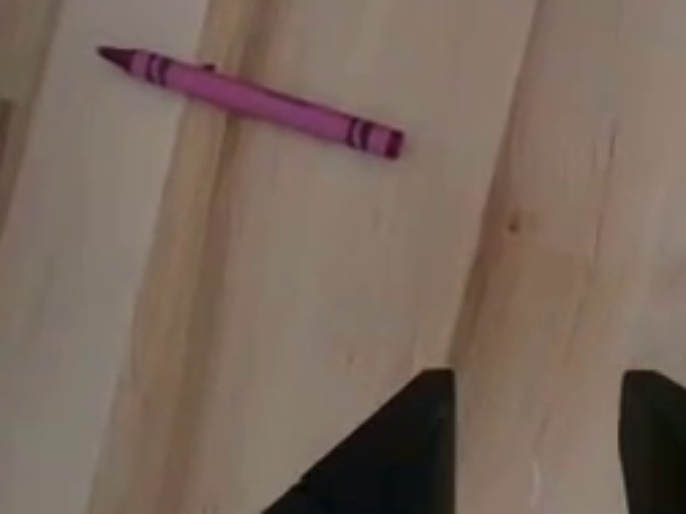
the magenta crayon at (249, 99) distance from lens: 0.259 meters
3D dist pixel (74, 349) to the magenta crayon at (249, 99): 0.091 meters
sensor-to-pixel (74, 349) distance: 0.275 meters
